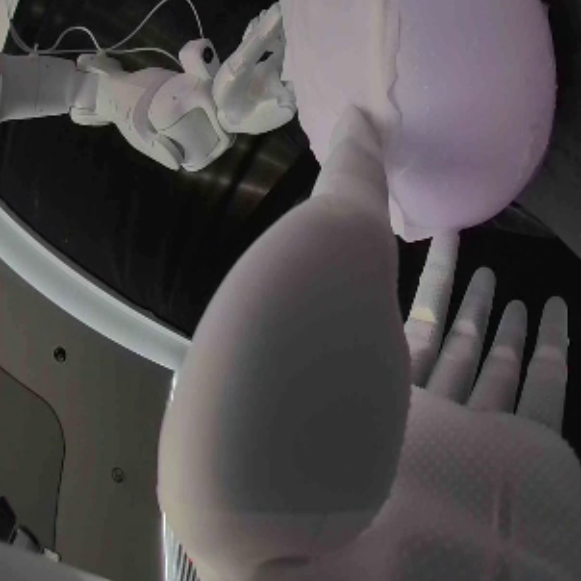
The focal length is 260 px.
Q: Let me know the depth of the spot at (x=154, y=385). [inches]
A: 62 inches, roughly.
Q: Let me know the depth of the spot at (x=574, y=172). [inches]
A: 5 inches, roughly.
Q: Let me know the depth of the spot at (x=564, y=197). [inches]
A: 6 inches, roughly.
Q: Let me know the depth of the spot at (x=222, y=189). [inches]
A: 53 inches, roughly.
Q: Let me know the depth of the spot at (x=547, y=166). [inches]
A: 6 inches, roughly.
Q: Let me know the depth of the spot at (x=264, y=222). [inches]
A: 55 inches, roughly.
